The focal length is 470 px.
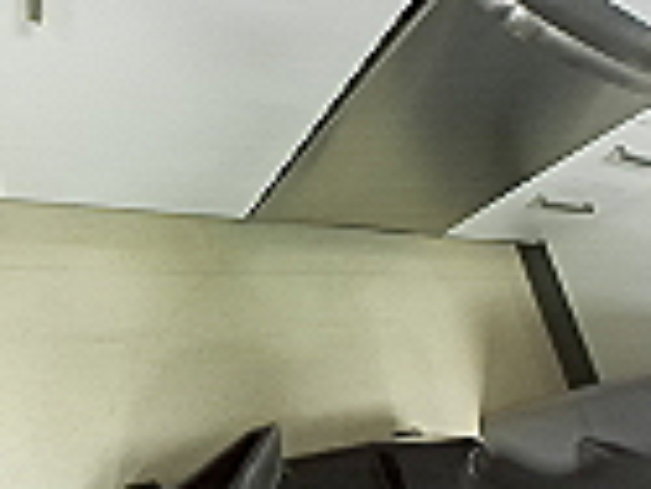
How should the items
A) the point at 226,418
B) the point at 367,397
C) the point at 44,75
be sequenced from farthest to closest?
the point at 367,397 → the point at 226,418 → the point at 44,75

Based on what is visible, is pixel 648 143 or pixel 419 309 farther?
pixel 419 309

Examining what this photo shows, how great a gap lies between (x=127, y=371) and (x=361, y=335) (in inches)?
22.39

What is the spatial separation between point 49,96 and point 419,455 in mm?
825

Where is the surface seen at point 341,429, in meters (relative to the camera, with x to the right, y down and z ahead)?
(0.037, 0.430, 1.096)

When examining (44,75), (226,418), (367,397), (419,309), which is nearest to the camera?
(44,75)

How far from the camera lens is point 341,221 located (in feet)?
3.904

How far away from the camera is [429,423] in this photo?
122.9cm

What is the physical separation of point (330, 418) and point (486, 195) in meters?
0.673

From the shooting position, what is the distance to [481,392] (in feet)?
4.446

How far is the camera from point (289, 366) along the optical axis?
109.7 centimetres

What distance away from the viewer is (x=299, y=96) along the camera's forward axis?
755 millimetres

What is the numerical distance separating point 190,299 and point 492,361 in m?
0.927

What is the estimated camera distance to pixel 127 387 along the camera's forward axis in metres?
0.920

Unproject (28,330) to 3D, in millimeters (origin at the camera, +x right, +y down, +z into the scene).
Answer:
(-543, 158, 886)

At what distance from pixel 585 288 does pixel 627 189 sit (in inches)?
13.73

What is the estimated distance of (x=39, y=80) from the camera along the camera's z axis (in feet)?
2.157

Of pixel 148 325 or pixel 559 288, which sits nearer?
pixel 148 325

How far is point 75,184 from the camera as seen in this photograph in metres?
0.886

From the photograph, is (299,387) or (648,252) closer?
(299,387)

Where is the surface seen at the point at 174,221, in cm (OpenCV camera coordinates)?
(-35.3, -5.5, 112.2)

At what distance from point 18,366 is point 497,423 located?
3.689ft

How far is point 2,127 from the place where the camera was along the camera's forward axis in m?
0.724
